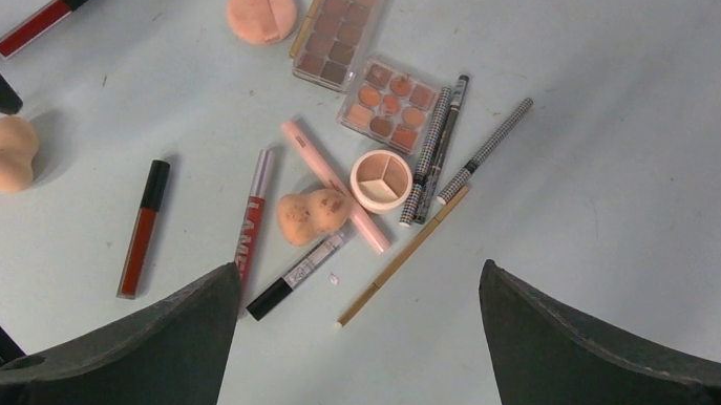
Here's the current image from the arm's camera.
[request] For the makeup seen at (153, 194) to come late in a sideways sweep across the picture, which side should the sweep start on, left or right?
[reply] Right
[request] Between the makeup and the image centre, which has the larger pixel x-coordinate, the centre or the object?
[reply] The centre
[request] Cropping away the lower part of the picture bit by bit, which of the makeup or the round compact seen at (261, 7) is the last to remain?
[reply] The round compact
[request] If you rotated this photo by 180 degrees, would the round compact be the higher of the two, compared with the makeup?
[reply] No
